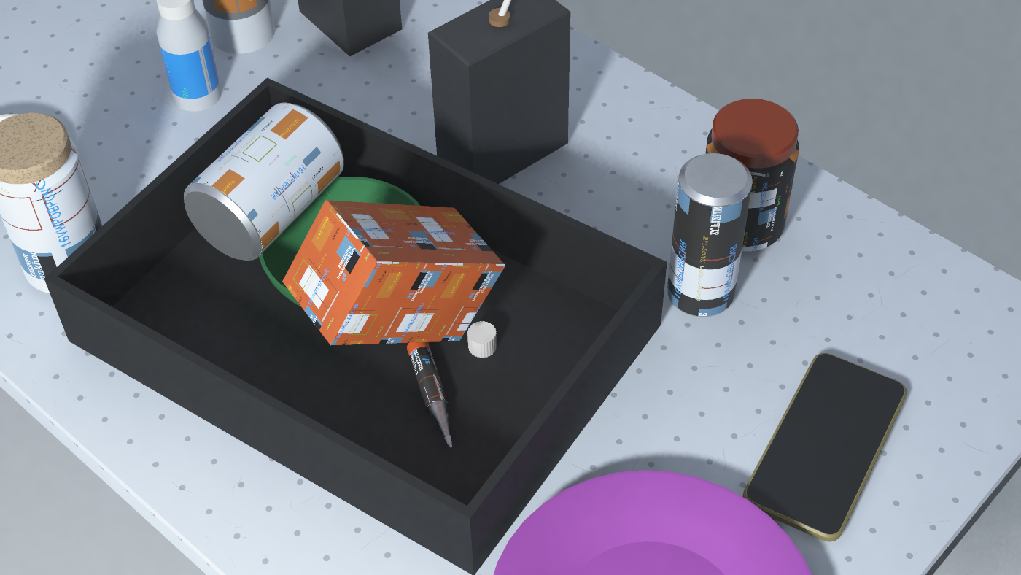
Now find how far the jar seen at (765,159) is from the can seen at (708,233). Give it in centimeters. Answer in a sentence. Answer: Measured in 3D, the distance from the can seen at (708,233) to the jar seen at (765,159) is 8.4 centimeters.
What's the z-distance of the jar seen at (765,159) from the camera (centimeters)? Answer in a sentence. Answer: From where the picture was taken, the jar seen at (765,159) is about 111.6 centimeters away.
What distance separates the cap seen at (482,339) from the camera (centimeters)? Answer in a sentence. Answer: Judging by eye, the cap seen at (482,339) is 111.9 centimeters from the camera.
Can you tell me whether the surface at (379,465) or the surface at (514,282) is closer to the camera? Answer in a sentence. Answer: Comparing the surface at (379,465) and the surface at (514,282), the smaller distance from the camera belongs to the surface at (379,465).
